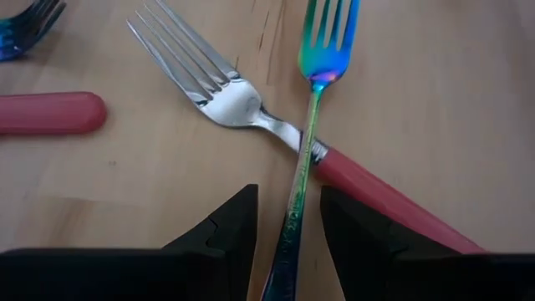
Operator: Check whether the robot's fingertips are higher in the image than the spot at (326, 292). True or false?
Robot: true
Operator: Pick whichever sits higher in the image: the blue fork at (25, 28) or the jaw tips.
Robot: the blue fork at (25, 28)
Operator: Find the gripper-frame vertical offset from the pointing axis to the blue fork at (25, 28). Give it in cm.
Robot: up by 7 centimetres
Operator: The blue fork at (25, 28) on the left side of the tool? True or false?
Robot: true
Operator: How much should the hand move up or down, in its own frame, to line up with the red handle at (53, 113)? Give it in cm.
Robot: up by 3 centimetres
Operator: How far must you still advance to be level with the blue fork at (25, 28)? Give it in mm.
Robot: roughly 45 millimetres
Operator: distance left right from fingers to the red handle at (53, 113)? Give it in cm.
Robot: left by 10 centimetres
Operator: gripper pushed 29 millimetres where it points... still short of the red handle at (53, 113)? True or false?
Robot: false
